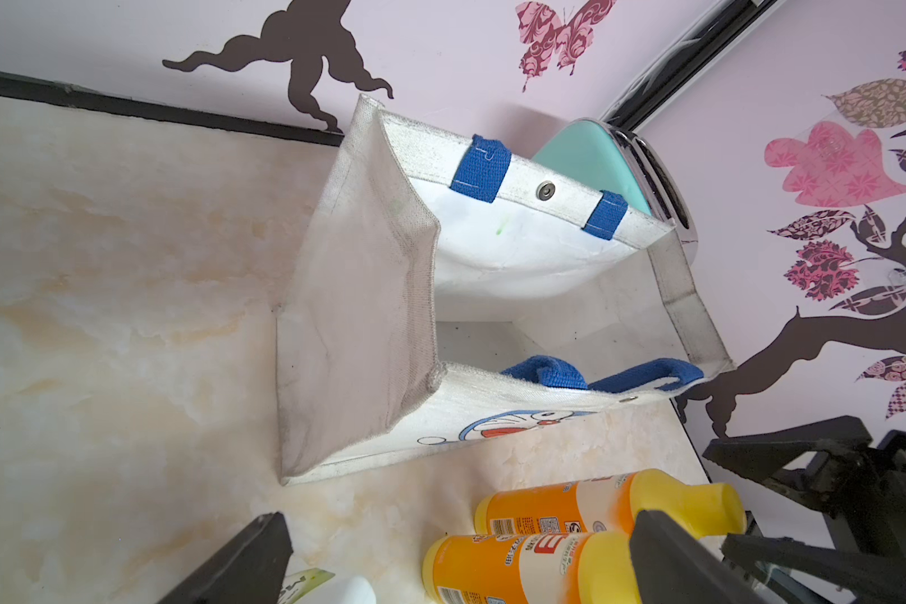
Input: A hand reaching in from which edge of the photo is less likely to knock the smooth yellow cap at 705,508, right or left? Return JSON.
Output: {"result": "left"}
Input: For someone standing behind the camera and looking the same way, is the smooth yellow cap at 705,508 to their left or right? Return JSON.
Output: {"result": "right"}
